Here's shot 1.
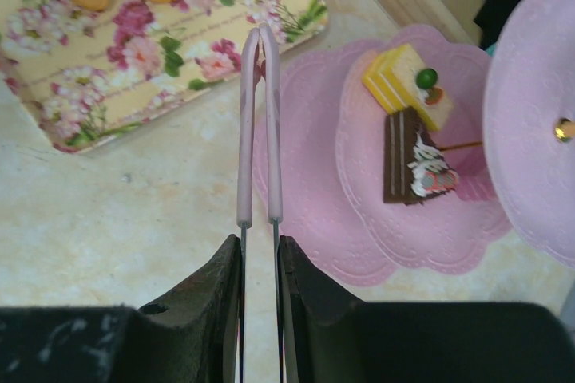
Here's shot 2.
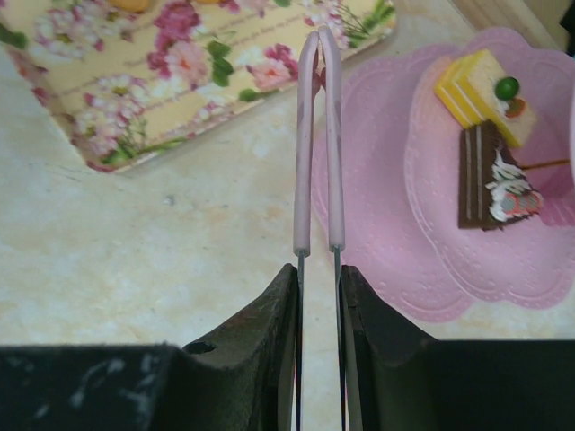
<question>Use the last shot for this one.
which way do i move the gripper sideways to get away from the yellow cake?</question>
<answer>left</answer>
